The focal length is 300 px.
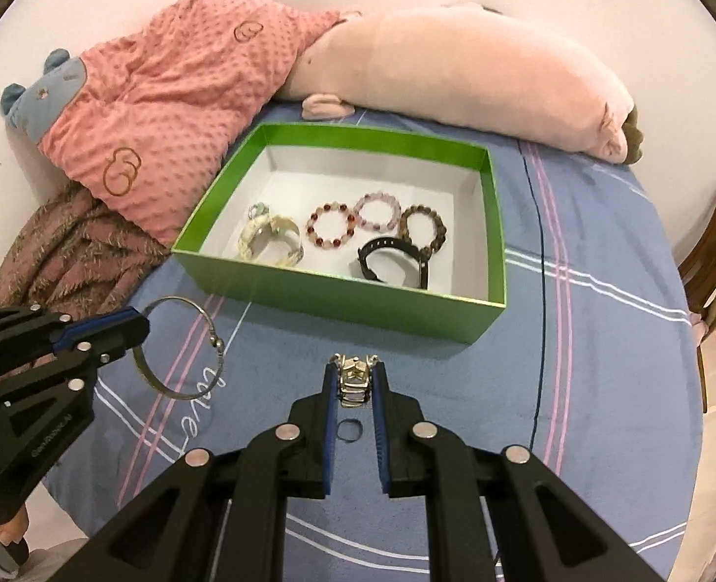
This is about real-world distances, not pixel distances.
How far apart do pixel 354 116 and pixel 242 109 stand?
18.6 cm

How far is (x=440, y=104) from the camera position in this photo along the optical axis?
0.39 metres

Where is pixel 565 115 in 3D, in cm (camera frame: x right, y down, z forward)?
(32.7, -27.9, 33.4)

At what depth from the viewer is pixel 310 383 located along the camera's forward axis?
24.4 centimetres

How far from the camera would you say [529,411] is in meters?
0.22

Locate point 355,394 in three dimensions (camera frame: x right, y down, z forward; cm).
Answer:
(-0.1, 4.2, 11.8)

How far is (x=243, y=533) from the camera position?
43mm

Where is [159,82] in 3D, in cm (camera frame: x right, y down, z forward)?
(-28.6, -30.3, 28.7)

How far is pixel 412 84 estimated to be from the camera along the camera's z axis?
382 millimetres

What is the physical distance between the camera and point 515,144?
429mm

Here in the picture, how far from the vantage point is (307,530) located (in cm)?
18.0

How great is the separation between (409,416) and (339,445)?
0.16m

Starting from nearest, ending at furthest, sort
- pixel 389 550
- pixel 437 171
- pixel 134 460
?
pixel 389 550, pixel 134 460, pixel 437 171

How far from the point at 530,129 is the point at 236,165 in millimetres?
441

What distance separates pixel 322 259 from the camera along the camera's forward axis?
305 millimetres

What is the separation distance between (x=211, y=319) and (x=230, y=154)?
0.27 meters

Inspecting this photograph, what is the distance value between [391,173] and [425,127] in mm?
158

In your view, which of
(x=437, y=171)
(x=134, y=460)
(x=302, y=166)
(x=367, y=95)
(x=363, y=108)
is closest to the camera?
(x=134, y=460)

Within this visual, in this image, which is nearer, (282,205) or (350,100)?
(282,205)

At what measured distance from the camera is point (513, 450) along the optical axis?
0.07 m

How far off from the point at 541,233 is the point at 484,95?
22.7 centimetres

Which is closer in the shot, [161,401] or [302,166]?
[161,401]

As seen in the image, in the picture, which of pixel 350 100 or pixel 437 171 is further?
pixel 350 100
